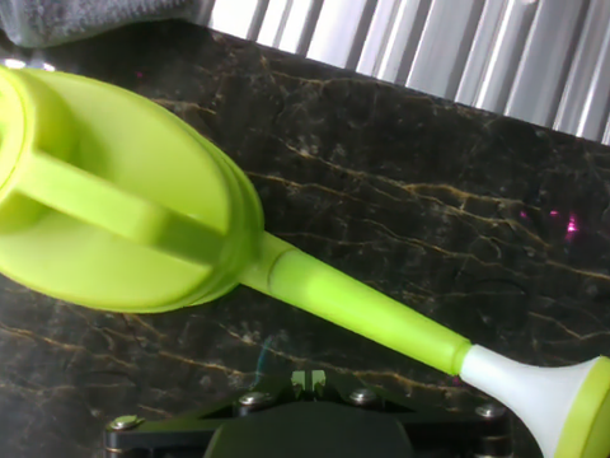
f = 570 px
Estimate the camera's range to the spot at 248,316.
[A] 77.6 cm [B] 42.8 cm [C] 140.5 cm
Answer: [B]
Estimate the camera's range to the spot at 95,220.
[A] 25.6 cm [B] 51.7 cm [C] 104.5 cm [D] 211.1 cm
Answer: [A]
Estimate the camera's range to the spot at 494,286.
[A] 42.7 cm [B] 23.8 cm
Answer: [A]
Estimate the camera's range to the spot at 94,46.
[A] 108.6 cm [B] 69.0 cm [C] 43.9 cm [D] 170.8 cm
Answer: [C]
Estimate the camera's range to the spot at 145,401.
[A] 42.6 cm [B] 77.7 cm
Answer: [A]
